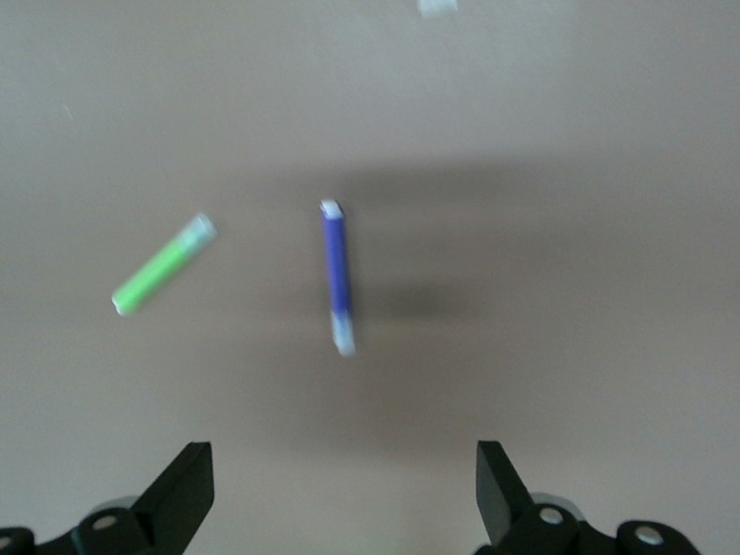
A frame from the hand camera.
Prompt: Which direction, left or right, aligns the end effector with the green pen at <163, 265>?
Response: left

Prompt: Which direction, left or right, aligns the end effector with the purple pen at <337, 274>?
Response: left

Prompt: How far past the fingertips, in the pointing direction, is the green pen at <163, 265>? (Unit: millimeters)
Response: 238 mm

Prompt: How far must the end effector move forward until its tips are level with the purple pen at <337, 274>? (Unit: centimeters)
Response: 21.3 cm

